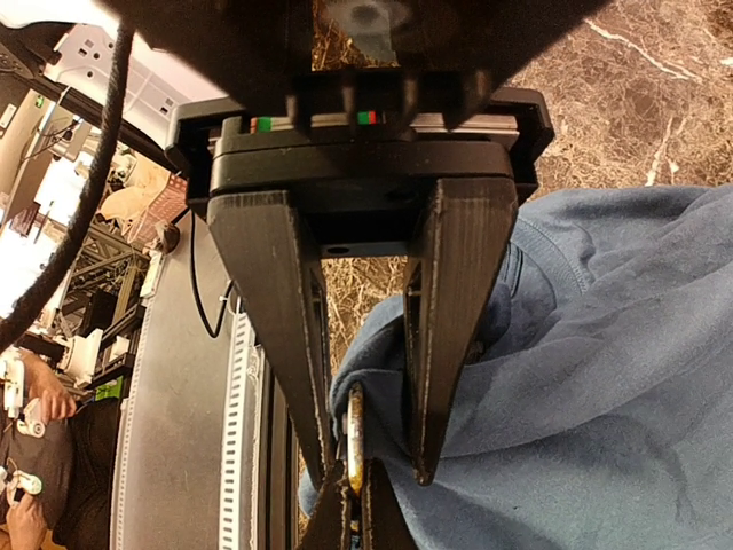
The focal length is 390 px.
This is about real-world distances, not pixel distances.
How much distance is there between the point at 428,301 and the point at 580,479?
147 millimetres

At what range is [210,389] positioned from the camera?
46.4 centimetres

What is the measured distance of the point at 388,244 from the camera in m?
0.128

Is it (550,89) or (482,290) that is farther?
(550,89)

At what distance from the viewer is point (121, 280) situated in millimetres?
3244

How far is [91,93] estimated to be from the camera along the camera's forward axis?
289mm

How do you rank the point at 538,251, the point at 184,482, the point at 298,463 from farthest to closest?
1. the point at 184,482
2. the point at 298,463
3. the point at 538,251

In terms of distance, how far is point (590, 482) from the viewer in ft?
0.494

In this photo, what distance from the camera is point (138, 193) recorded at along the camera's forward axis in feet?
2.673

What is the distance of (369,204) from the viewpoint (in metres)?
0.096

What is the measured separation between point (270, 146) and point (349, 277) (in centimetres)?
29.3

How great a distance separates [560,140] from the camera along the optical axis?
0.277 m

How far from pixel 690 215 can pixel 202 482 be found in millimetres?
528

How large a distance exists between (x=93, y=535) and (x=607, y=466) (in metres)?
0.962

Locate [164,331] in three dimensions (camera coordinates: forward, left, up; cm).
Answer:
(63.7, 34.1, -9.9)

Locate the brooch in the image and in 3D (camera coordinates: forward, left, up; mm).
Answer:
[356, 441], at (88, 0, -40)

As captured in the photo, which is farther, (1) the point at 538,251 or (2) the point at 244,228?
(1) the point at 538,251

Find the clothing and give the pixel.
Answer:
[596,378]

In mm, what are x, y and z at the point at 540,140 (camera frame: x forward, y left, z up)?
(92, -49, 36)
